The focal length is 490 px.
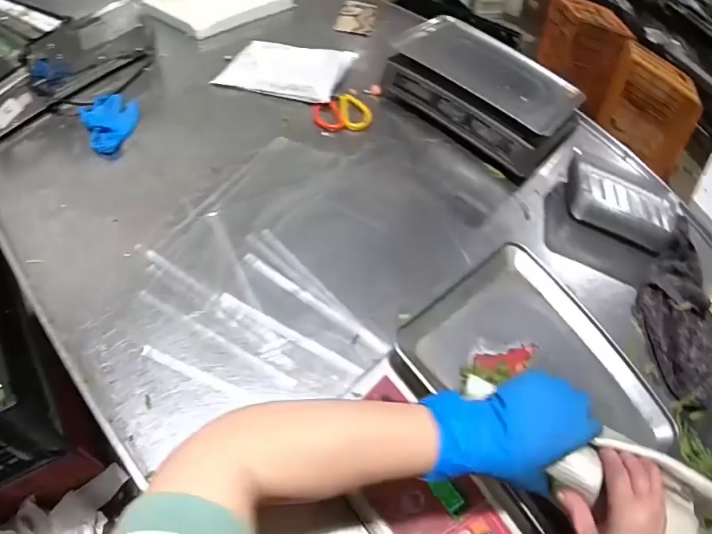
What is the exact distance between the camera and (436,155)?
0.85m

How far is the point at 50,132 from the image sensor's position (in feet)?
2.67

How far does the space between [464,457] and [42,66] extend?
951 mm

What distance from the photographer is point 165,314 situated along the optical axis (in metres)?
0.59

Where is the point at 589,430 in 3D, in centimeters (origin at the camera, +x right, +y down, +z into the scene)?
(20.5, 12.1, 36.2)

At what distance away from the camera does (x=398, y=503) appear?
47.2cm

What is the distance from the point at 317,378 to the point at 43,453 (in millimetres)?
447

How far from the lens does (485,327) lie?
21.22 inches

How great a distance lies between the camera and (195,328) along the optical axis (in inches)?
23.20

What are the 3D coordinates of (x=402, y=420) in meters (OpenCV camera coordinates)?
(0.035, 0.099, 0.316)

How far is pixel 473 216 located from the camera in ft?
2.54

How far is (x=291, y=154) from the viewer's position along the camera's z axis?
0.81m

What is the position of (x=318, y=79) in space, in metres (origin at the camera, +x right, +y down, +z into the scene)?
(-0.051, -0.353, 0.886)

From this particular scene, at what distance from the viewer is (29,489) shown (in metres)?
0.91

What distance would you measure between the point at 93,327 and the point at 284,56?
0.66m
